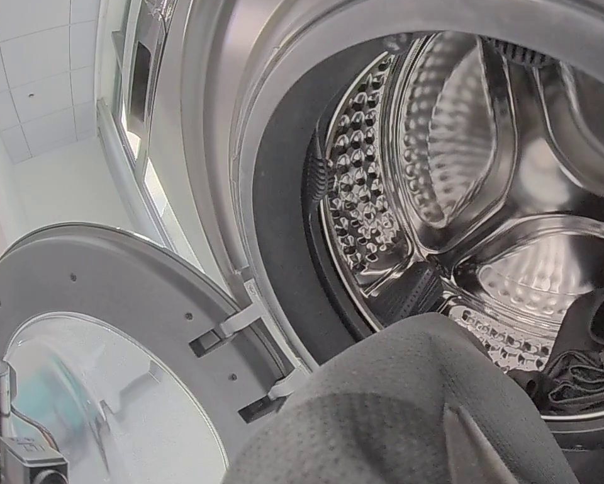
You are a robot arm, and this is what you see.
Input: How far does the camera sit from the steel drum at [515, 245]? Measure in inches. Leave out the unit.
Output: 14.7
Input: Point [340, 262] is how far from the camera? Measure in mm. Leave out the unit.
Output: 320
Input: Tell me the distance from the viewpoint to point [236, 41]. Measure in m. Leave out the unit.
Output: 0.177
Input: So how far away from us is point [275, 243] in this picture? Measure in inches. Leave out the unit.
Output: 10.4
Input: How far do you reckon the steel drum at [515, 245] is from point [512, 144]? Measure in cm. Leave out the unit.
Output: 14.6
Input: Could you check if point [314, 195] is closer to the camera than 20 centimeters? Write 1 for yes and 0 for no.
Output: 0
